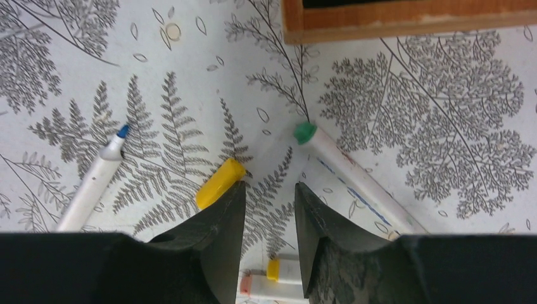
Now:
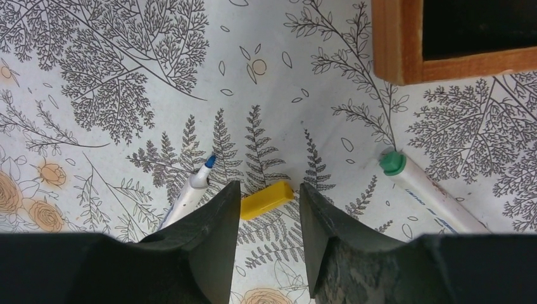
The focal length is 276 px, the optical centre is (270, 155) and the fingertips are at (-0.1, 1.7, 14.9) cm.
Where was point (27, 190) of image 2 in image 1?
out of view
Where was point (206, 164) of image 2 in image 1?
[118, 134]
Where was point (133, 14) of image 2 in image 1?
out of view
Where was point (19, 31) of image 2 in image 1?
out of view
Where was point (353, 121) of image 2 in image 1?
[267, 91]
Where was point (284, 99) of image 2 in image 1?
[200, 67]
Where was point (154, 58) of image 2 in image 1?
[58, 16]
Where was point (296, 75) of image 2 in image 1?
[210, 41]
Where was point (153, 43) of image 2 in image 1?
[57, 0]
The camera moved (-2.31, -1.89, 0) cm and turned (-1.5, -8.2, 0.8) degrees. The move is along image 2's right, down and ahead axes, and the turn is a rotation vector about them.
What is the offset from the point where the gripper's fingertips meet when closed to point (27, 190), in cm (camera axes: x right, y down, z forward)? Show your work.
Same point in image 1: out of view, so can't triangulate
Estimated depth ≈ 19.5 cm
Right of the camera ≈ -17.5 cm
Down from the camera ≈ 2.5 cm
Offset = (right, down, depth) - fingertips = (-17.5, 2.5, 19.5) - (-0.1, 1.7, 14.9) = (-17.4, 0.8, 4.6) cm
Between the fingers? no
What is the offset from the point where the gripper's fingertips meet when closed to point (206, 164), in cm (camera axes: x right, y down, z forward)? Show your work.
Same point in image 1: (118, 134)
Lens distortion: small
With the camera's turn undone = (118, 134) rotated by (1.5, 8.2, -0.8) degrees = (165, 130)
Disparity in x = 165 - 206 = -41 px
Pixels from centre = 165 - 270 = -105 px
Depth = (focal length * move right - pixels from centre * move ahead) / disparity = (276 * (-2.31) - (-105) * 0) / (-41) = (-637.56 - 0) / (-41) = -637.56 / (-41) = 15.6 cm
Right of the camera = (x - centre x) * depth / focal length = (206 - 270) * 15.6 / 276 = -3.6 cm
Down from the camera = (y - centre y) * depth / focal length = (164 - 155) * 15.6 / 276 = 0.5 cm
Offset = (right, down, depth) - fingertips = (-3.6, 0.5, 15.6) - (-0.1, 1.7, 14.9) = (-3.5, -1.2, 0.7) cm
Between the fingers? maybe
